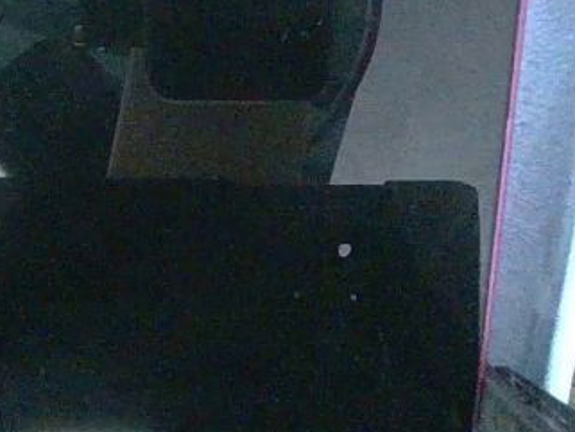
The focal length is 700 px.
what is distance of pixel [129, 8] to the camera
approx. 0.074 meters
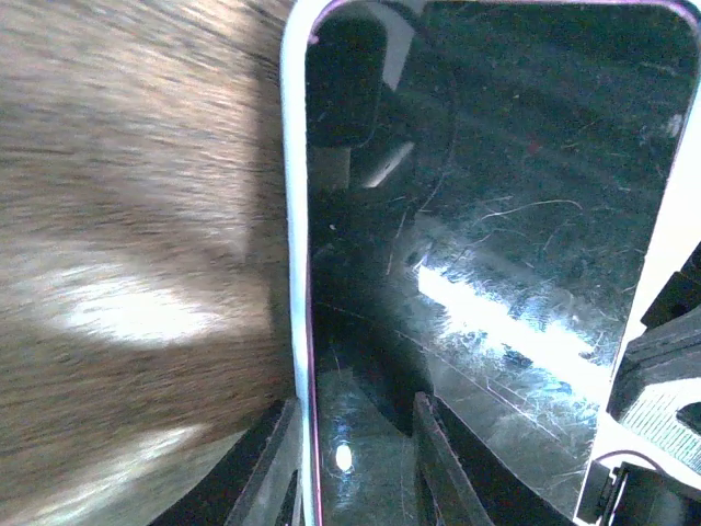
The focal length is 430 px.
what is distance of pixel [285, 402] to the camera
approx. 0.087 meters
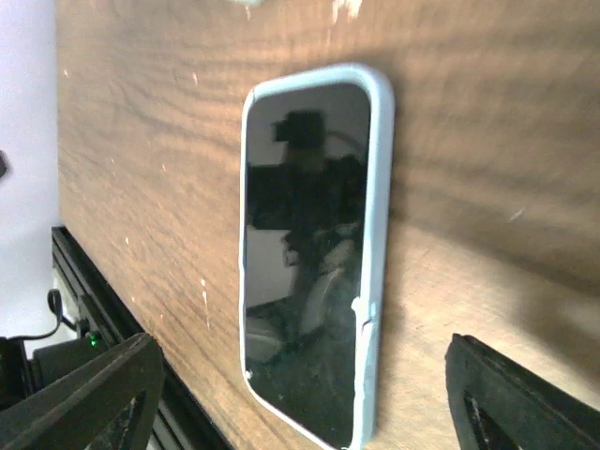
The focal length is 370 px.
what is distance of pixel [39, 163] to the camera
approx. 0.558 meters
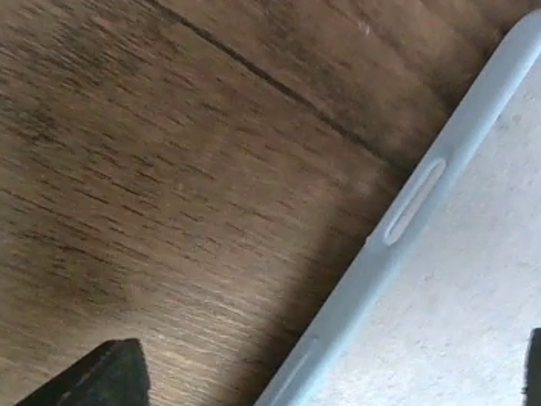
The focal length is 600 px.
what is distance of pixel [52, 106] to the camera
approx. 0.103 meters
